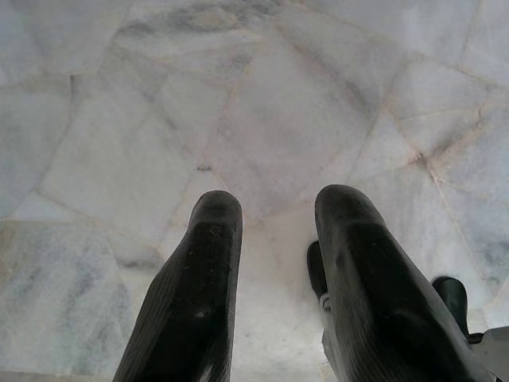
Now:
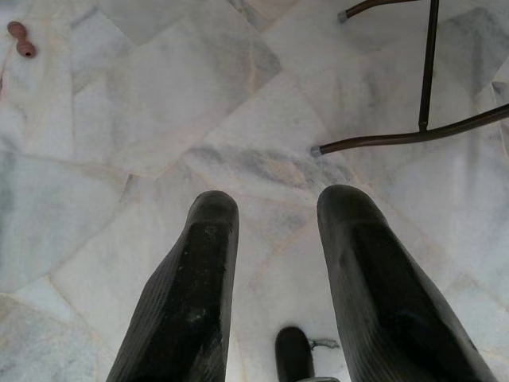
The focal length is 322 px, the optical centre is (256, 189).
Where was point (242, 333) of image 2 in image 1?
[225, 173]
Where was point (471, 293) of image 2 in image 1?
[421, 66]
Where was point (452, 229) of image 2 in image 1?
[390, 15]
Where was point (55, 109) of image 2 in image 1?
out of view
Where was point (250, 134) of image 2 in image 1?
out of view
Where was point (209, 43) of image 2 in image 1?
out of view
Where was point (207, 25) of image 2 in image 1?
out of view
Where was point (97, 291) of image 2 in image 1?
[84, 187]
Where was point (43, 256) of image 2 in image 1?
[22, 176]
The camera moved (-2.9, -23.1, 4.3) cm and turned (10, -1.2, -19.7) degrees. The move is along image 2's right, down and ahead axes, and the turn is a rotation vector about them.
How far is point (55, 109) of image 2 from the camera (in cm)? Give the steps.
In image 1: out of view, so can't triangulate
Depth by eye: about 83.7 cm
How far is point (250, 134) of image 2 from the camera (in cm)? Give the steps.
In image 1: out of view, so can't triangulate
Depth by eye: about 79.8 cm
